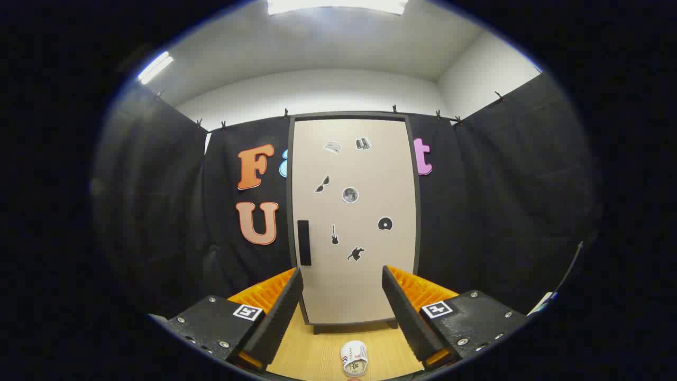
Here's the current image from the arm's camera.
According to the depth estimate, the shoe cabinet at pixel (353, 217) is 18.1 inches from the camera.
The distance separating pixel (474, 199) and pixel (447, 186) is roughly 9.1 inches.
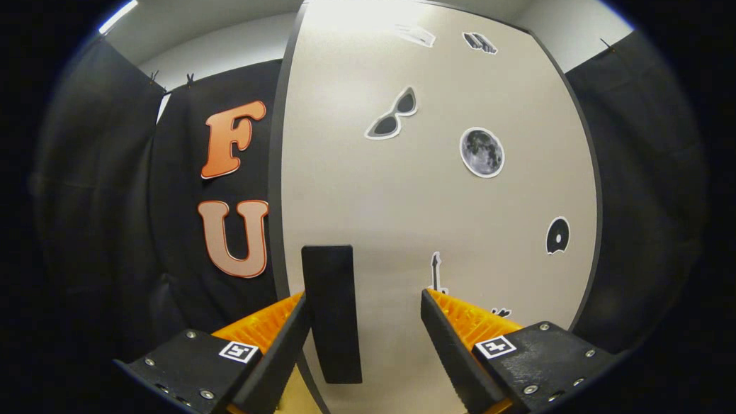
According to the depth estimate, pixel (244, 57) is 28.1 inches from the camera.
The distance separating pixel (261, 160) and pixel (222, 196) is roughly 7.7 inches.
